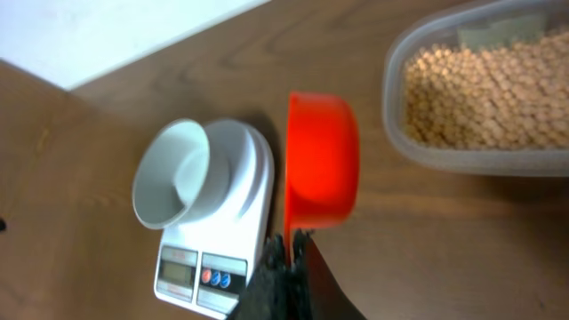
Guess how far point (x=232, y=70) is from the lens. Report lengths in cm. 45.6 centimetres
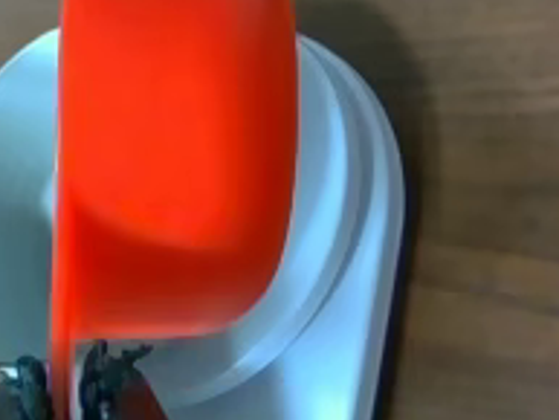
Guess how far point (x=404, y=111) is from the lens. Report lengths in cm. 33.6 centimetres
